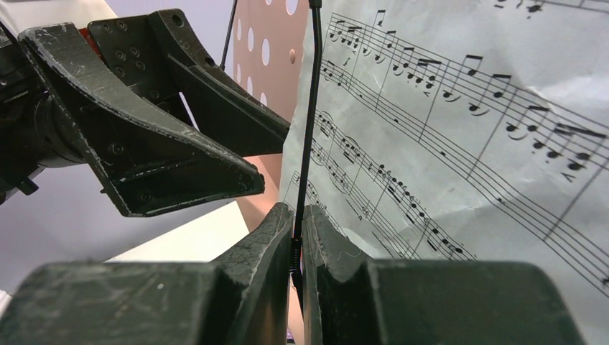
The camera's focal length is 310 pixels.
Tell me the distance between the surface at (429, 37) and the surface at (503, 278).
=> 8.8cm.
Let me know whether the surface at (202, 140) is farther from the camera than 10cm. (Y/N)
=> Y.
Checking: how far is the surface at (429, 37) from my camera right now?
=> 9.9cm.
What depth does the camera see the surface at (217, 89) at?
=> 18.9cm.
Say whether the surface at (416, 157) is located less than 20cm from the camera that shot this. (Y/N)
=> Y.
Estimate how far from the lens the surface at (503, 278) is.
=> 3.2cm.
